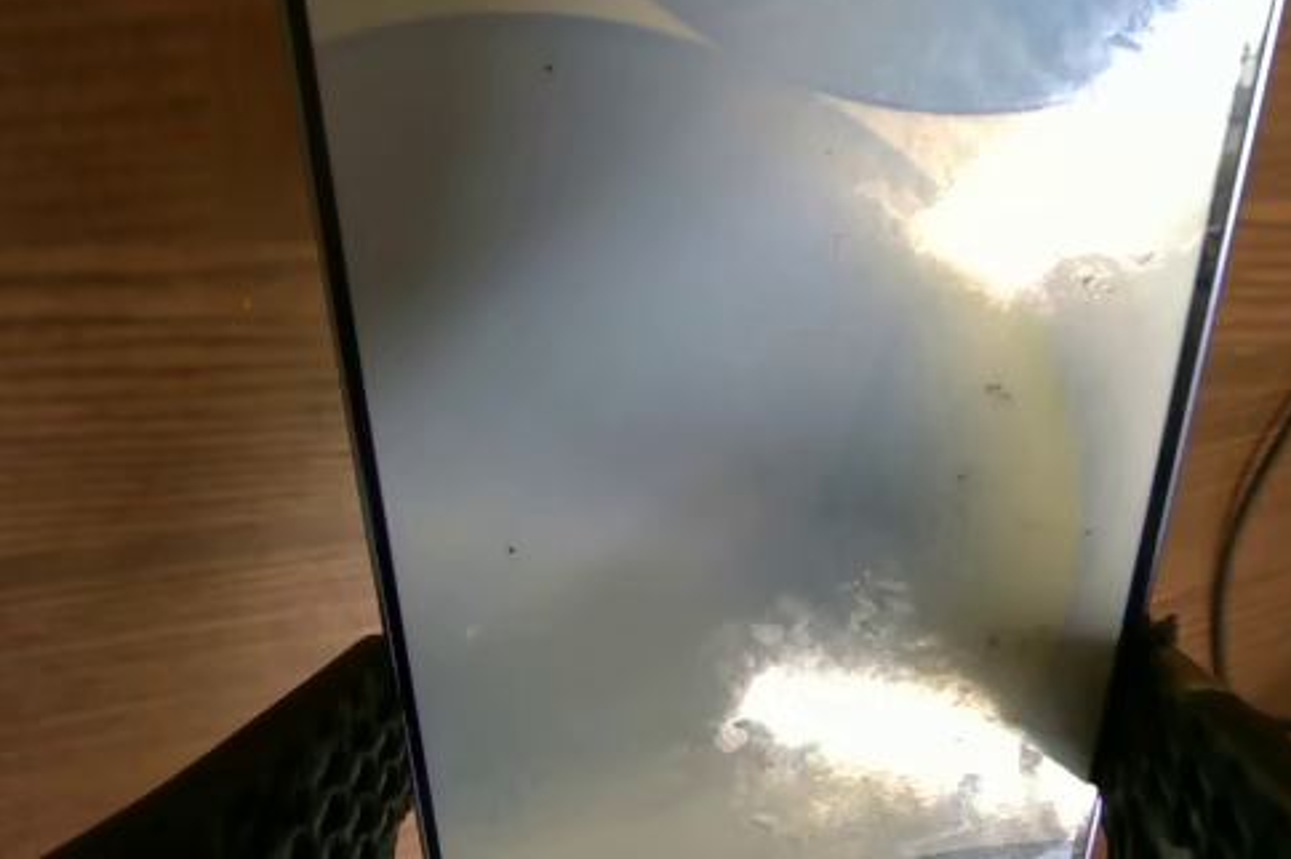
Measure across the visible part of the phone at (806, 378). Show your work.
True size ≈ 7.7 cm
Opposite edges: (345, 378), (1196, 378)
Size in the image = 1196 − 345 = 851 px
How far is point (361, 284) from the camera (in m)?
0.07
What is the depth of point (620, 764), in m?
0.09
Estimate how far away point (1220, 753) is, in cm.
6.8
